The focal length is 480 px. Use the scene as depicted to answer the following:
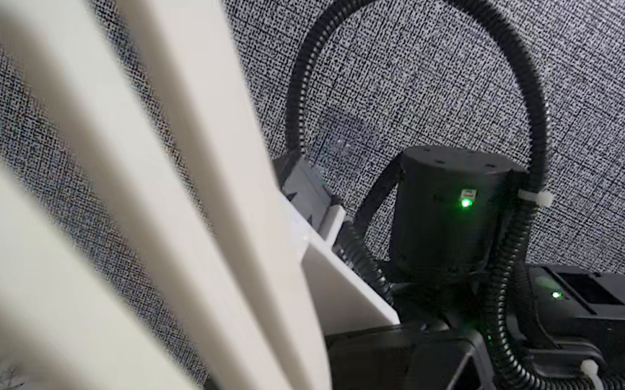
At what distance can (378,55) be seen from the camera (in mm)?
534

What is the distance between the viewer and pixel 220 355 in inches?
2.31

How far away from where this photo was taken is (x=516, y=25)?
1.768 feet

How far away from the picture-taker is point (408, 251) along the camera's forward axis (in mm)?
260

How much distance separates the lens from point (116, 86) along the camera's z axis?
0.161 feet

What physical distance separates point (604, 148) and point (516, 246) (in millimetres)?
426

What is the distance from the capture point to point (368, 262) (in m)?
0.224

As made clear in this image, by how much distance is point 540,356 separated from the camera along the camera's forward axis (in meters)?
0.247

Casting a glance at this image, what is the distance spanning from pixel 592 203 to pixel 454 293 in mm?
441

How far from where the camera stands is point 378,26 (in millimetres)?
525

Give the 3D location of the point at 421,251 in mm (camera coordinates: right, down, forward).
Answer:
(57, 29, 255)

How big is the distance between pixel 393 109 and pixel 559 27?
18.9cm

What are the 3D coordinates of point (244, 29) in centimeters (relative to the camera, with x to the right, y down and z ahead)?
(-7.0, -15.6, 51.9)

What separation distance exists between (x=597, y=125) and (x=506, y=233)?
416 millimetres

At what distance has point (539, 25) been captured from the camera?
54.0cm

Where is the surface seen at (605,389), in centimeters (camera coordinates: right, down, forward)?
(14.9, 9.4, 24.1)

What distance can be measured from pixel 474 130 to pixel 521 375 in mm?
363
